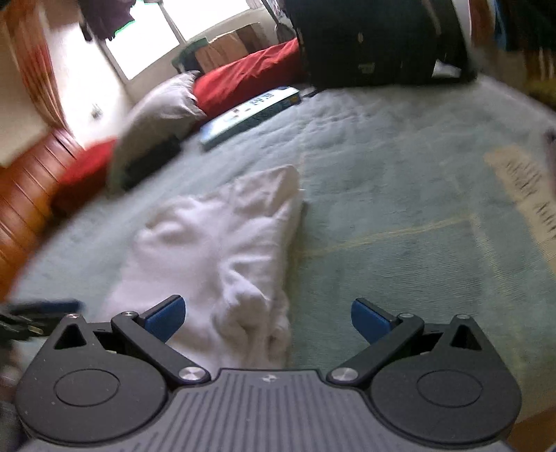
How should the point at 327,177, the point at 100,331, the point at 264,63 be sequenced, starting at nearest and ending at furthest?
the point at 100,331
the point at 327,177
the point at 264,63

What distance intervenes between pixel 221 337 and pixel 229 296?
0.094 ft

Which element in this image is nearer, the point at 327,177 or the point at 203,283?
the point at 203,283

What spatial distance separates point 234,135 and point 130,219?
11.44 inches

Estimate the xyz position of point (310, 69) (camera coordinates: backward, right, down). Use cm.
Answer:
(-53.2, 9.7, -41.5)

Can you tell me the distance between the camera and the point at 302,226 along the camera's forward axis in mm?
233

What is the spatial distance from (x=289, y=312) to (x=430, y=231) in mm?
123

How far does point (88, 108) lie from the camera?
1654 millimetres

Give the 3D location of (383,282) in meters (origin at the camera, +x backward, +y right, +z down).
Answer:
(-0.164, 0.076, 0.029)

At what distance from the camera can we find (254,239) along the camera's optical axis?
204 mm

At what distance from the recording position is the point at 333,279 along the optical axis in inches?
7.20

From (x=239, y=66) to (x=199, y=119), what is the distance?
366 mm

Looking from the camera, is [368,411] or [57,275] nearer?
[368,411]

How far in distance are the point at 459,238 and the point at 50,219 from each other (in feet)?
5.724

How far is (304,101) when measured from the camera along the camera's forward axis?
0.514 m

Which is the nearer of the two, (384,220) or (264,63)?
(384,220)

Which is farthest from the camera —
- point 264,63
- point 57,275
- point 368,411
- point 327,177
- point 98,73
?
point 98,73

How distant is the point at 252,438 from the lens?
0.038 m

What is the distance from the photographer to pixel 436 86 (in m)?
0.349

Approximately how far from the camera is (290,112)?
48.9 cm

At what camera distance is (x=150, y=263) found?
26.5 cm

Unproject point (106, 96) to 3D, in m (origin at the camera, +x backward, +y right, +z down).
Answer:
(-1.876, -1.601, -1.397)

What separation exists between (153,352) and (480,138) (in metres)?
0.350
